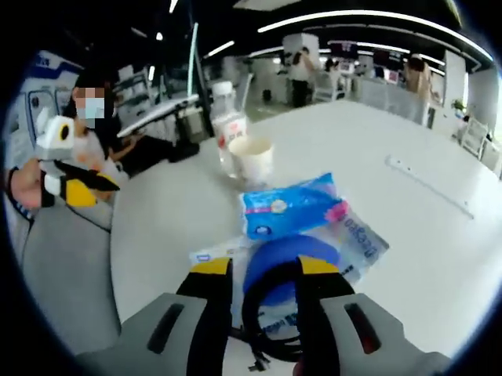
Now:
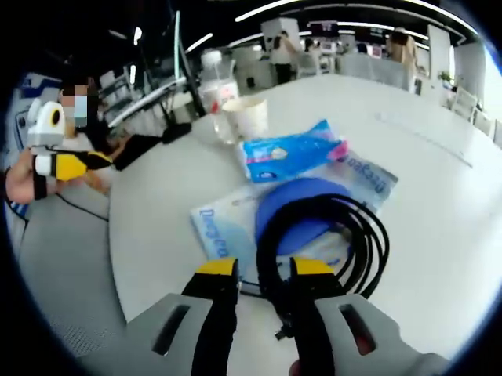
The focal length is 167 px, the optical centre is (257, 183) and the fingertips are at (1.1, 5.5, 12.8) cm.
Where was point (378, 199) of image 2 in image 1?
[365, 264]
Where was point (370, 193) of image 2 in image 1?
[359, 258]
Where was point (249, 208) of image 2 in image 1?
[242, 259]
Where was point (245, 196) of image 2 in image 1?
[240, 246]
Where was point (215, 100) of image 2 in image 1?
[222, 135]
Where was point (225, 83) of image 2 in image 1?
[234, 118]
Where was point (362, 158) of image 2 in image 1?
[360, 219]
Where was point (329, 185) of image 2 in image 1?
[321, 246]
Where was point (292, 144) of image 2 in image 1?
[293, 197]
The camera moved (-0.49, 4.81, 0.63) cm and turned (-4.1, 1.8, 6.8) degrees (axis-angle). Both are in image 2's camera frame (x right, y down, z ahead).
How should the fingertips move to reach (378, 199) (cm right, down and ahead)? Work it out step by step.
Match in image 1: (365, 264)
Lens distortion: too large to triangulate
Depth by eye ≈ 14.3 cm
Right of the camera ≈ 12.9 cm
Down from the camera ≈ 1.7 cm
Offset = (right, down, depth) − fingertips = (12.9, 1.7, 14.3) − (1.1, 5.5, 12.8) = (11.8, -3.8, 1.5) cm
Between the fingers? no
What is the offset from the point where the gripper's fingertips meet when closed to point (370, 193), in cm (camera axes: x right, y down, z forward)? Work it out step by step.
Match in image 1: (359, 258)
Lens distortion: too large to triangulate
Depth by eye ≈ 15.1 cm
Right of the camera ≈ 12.3 cm
Down from the camera ≈ 1.1 cm
Offset = (right, down, depth) − fingertips = (12.3, 1.1, 15.1) − (1.1, 5.5, 12.8) = (11.2, -4.4, 2.3) cm
Between the fingers? no
